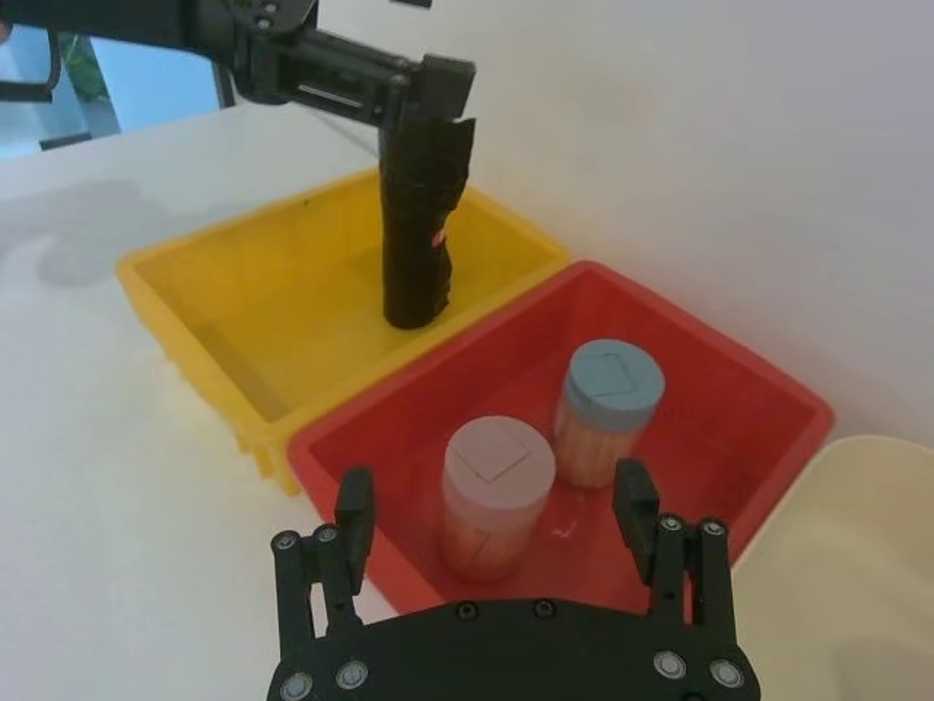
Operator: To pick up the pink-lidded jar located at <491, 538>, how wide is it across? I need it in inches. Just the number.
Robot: 1.9
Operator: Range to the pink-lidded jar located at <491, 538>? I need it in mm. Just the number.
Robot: 258
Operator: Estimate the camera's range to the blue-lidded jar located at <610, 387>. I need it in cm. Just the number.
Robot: 29.2
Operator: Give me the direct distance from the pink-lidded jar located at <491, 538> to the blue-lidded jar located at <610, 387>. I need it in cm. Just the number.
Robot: 9.7
